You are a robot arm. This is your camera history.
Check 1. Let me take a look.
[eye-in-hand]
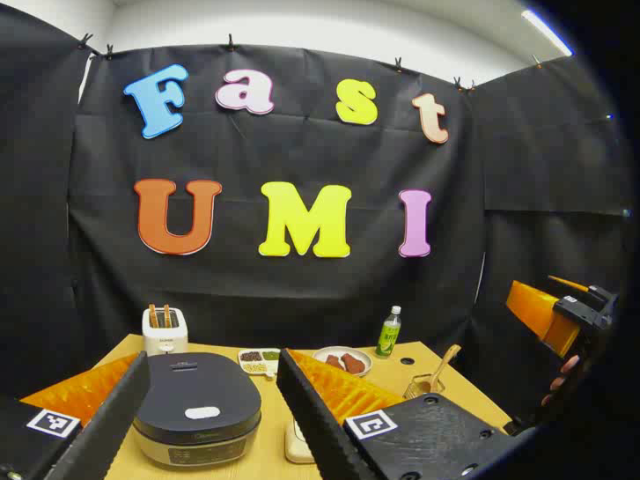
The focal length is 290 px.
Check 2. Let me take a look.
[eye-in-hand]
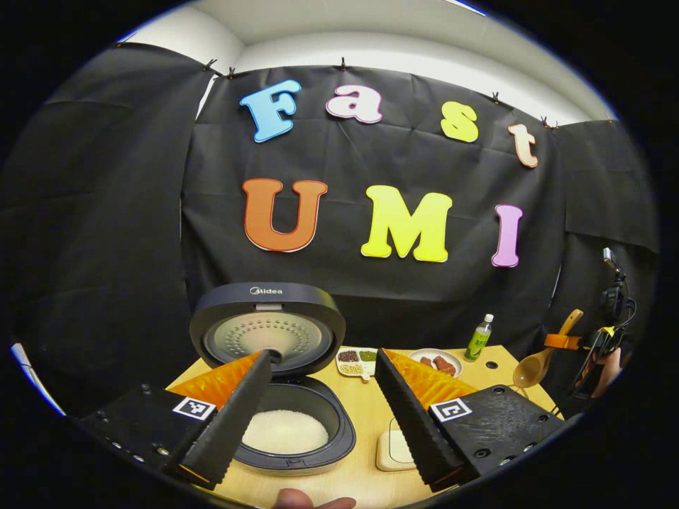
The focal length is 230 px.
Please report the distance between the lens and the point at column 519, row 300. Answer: 70.6 cm.
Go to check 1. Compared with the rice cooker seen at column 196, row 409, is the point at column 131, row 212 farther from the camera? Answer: Yes.
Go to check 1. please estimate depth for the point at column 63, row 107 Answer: 57.1 cm.
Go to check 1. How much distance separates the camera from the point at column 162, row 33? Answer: 77.0 cm.
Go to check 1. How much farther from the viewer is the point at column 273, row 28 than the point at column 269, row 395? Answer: 32.6 cm.
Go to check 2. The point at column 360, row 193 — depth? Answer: 76.9 cm.
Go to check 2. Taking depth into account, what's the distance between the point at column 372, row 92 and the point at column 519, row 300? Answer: 114.7 cm.
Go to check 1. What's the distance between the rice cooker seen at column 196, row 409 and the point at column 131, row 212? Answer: 80.0 cm.
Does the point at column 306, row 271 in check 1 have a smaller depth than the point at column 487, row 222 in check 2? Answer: No.
